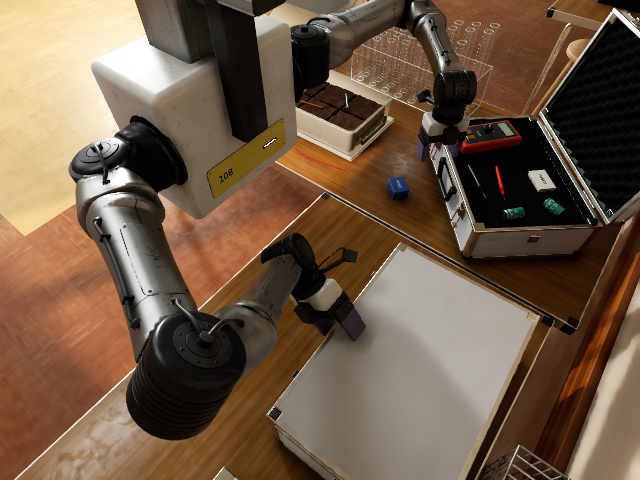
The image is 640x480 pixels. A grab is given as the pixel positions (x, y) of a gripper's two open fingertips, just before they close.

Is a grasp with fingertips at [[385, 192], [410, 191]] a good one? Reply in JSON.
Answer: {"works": true}

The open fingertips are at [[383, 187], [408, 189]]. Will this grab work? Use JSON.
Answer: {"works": true}

